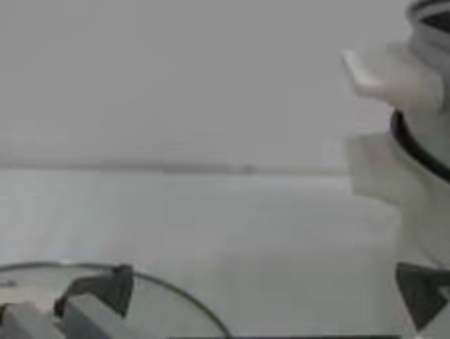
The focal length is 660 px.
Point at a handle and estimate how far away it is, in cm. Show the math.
Location: (393, 78)
Edge pixels: (349, 76), (441, 76)
Size in pixels = 441 − 349 = 92 px
Physical size ≈ 4.7 cm
Distance = focal length × physical size / size in pixels = 660 × 4.7 / 92 = 33.7 cm
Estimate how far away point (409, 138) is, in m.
0.372
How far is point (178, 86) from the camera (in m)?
0.683
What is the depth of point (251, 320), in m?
0.464
